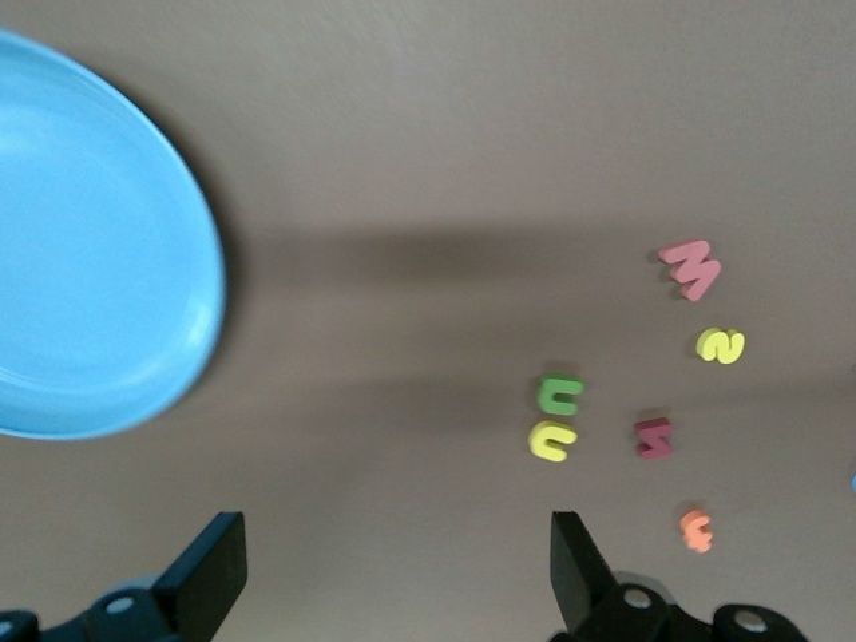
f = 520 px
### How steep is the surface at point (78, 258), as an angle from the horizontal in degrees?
2 degrees.

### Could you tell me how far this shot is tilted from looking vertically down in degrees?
19 degrees.

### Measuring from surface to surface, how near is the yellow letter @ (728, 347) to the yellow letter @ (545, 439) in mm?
87 millimetres.

